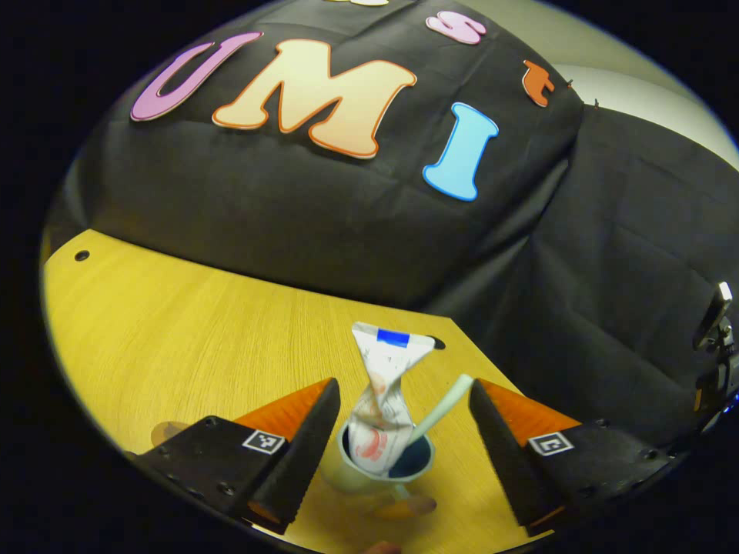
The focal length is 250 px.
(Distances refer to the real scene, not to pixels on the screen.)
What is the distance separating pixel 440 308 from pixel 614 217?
685 millimetres

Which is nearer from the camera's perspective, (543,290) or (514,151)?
(514,151)

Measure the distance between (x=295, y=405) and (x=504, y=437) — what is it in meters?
0.102

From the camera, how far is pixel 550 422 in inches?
2.76

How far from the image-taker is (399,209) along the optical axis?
547 mm

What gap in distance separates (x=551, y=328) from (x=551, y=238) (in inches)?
13.42

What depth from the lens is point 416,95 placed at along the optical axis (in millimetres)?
399

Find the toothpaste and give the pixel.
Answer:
[385, 399]

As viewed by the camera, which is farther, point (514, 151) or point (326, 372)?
point (514, 151)

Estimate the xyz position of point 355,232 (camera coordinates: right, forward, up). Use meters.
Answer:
(-0.034, 0.547, 0.113)

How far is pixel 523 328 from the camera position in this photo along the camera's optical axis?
2.216 feet

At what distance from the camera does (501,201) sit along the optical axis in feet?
2.008

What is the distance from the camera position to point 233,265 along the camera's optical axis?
1.644ft

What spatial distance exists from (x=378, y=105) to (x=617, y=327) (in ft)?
2.926

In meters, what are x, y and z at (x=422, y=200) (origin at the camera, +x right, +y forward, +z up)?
(0.120, 0.550, 0.208)

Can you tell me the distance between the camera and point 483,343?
0.795m

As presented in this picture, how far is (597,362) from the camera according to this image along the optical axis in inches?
17.17

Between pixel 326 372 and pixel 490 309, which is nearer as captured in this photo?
pixel 326 372
